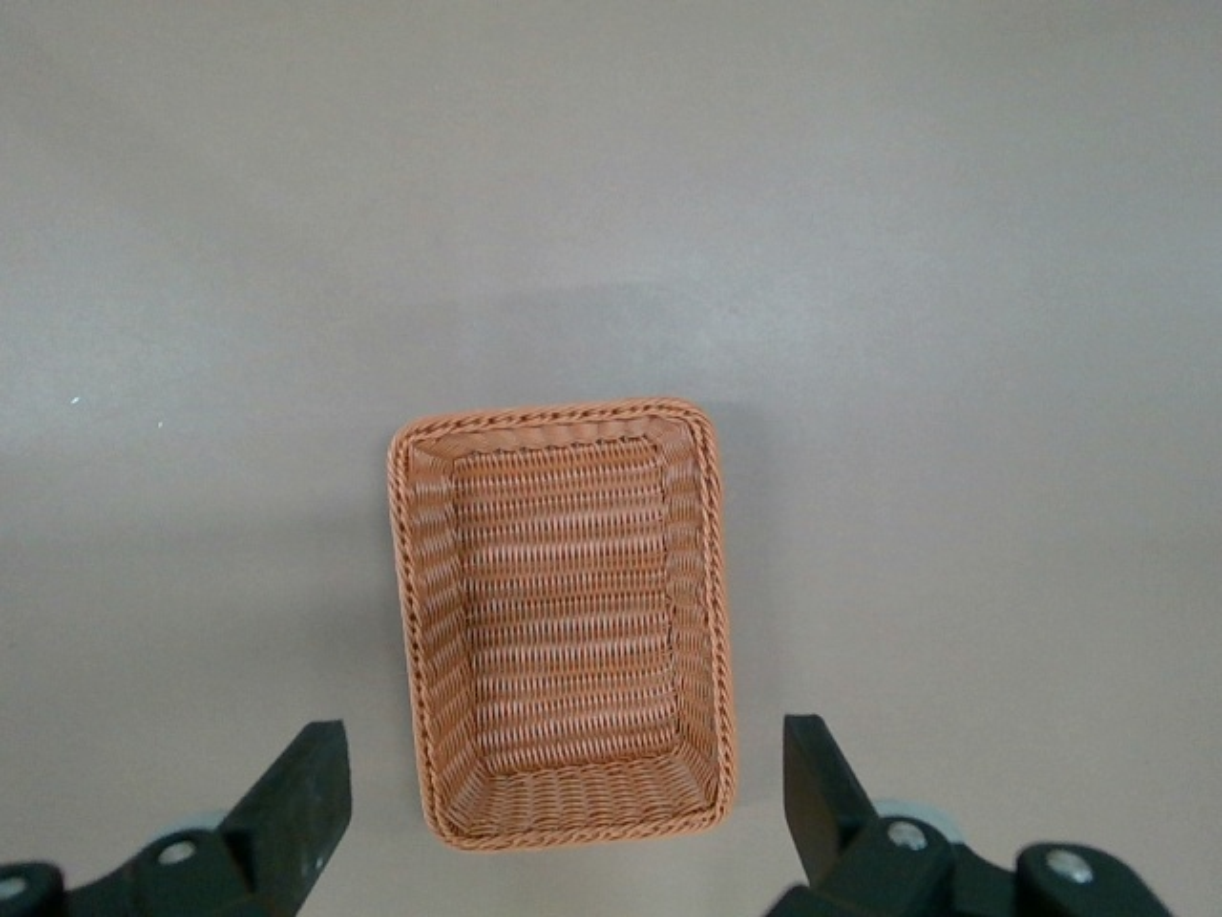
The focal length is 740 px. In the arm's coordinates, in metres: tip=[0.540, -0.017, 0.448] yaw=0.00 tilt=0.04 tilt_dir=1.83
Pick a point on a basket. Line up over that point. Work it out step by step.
Basket: pixel (558, 530)
Going straight down, the gripper lands at: (603, 493)
Gap right in the picture ≈ -0.037 m
Gap up in the picture ≈ -0.029 m
Picture right, in the arm's axes = (cos(yaw), sin(yaw)) = (cos(0.00), sin(0.00)) = (1.000, 0.000)
Picture up, in the arm's axes = (-sin(yaw), cos(yaw)) = (0.000, 1.000)
Move = gap right × picture right + gap up × picture up = -0.037 × (1.000, 0.000) + (-0.029) × (0.000, 1.000) = (-0.037, -0.029) m
Goal = tip + move = (0.540, -0.017) + (-0.037, -0.029) = (0.503, -0.046) m
Length of the move = √((-0.037)² + (-0.029)²) = 0.047 m
Lined up before moving (within 0.02 m)? 0.047 ≥ 0.02, so no
